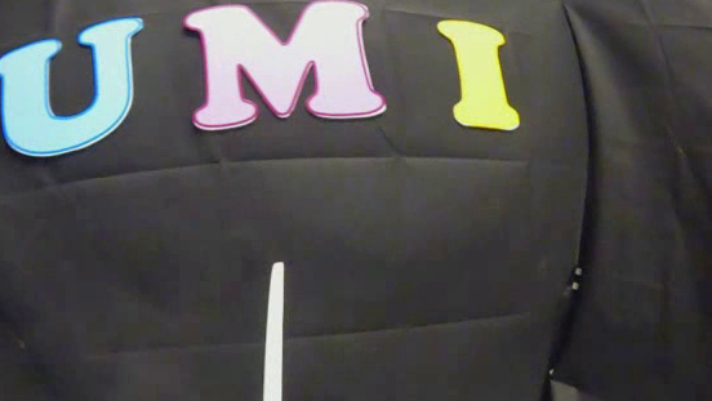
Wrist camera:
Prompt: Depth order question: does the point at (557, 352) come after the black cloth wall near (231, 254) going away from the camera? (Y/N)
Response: Y

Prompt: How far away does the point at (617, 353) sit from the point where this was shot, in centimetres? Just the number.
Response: 85.4

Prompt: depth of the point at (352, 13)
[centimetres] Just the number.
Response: 83.2

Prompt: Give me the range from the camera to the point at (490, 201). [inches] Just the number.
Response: 36.0

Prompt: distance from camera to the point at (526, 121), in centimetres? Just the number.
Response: 92.9

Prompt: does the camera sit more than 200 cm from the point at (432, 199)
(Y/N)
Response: N

